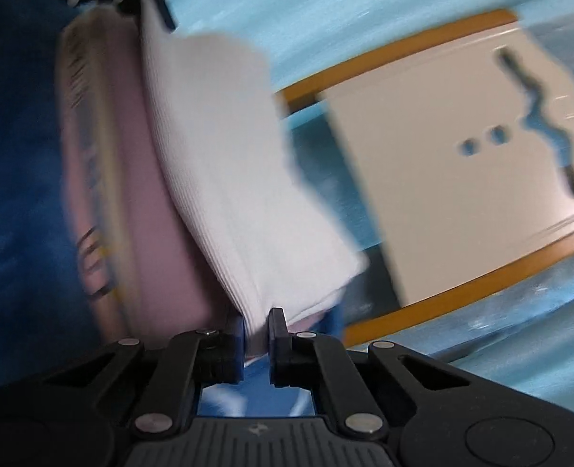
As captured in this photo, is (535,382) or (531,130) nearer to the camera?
(535,382)

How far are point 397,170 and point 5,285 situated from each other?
0.464 metres

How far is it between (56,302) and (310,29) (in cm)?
52.4

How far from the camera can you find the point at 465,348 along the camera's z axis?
1.464ft

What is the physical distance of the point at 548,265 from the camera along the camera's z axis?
0.378 m

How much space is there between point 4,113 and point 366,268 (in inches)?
19.00

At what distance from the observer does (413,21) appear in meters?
0.451

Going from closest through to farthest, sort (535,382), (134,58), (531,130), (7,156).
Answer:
1. (7,156)
2. (134,58)
3. (535,382)
4. (531,130)

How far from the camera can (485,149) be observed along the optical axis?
1.406 feet

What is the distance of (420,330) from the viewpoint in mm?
458

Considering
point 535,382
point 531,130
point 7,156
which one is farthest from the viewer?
point 531,130

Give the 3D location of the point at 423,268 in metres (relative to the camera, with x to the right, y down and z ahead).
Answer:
(0.183, 0.046, 0.445)

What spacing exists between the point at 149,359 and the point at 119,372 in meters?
0.014

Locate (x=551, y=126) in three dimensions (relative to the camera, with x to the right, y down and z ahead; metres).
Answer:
(0.396, -0.155, 0.393)

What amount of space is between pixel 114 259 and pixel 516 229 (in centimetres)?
46.8

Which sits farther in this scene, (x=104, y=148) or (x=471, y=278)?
(x=471, y=278)

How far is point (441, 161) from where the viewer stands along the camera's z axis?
450mm

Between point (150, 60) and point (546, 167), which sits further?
point (546, 167)

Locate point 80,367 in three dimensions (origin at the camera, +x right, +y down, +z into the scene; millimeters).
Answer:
(-48, 32, 67)

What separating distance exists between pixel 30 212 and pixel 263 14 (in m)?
0.510

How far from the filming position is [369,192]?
48.4 cm

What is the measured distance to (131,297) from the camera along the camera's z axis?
0.152 m

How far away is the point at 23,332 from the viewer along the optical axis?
0.414ft
